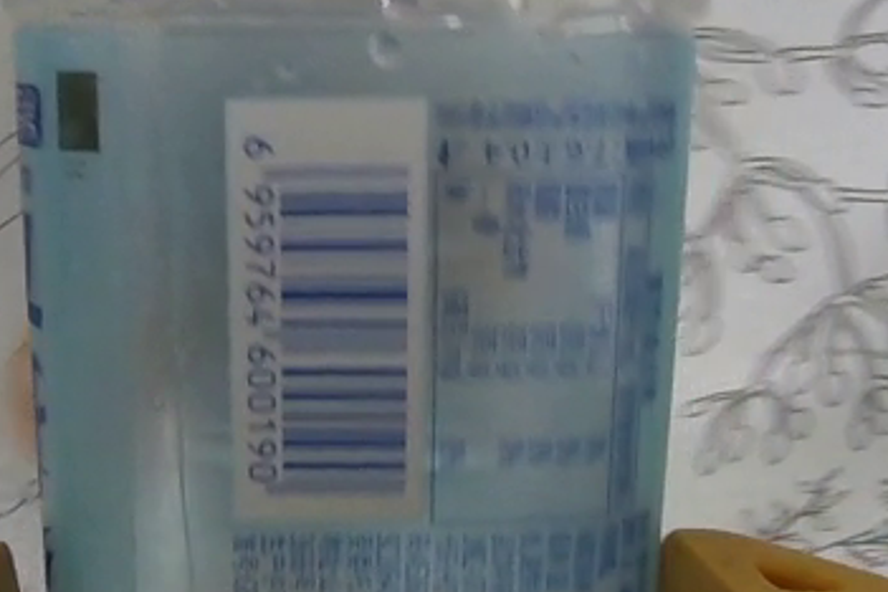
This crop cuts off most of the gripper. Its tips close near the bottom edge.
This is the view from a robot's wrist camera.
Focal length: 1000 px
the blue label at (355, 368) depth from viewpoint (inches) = 3.0
